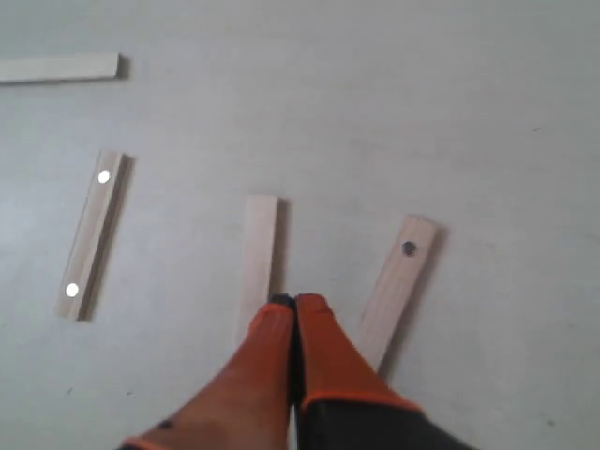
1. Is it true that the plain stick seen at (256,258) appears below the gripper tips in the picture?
No.
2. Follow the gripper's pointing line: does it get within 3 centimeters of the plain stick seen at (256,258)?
no
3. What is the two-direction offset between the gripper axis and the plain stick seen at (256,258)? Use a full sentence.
Aligning the claw with the plain stick seen at (256,258) in the end effector's frame takes 0.9 inches left and 2.1 inches down.
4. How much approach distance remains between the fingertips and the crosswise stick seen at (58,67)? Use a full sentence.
The crosswise stick seen at (58,67) lies ahead of the gripper tips, along the gripper axis, by 9.7 inches.
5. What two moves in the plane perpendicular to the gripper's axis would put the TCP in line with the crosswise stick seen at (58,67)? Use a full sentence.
In the gripper's frame, pointing the fingers straight at the crosswise stick seen at (58,67) calls for a shift of 6.6 inches left and 1.9 inches up.
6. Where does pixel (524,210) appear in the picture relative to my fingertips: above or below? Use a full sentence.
In the picture, pixel (524,210) is above the fingertips.
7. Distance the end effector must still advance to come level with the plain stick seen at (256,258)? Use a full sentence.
Ignoring sideways offset, the plain stick seen at (256,258) is ahead of the fingertips along the gripper's pointing direction by 5.7 inches.
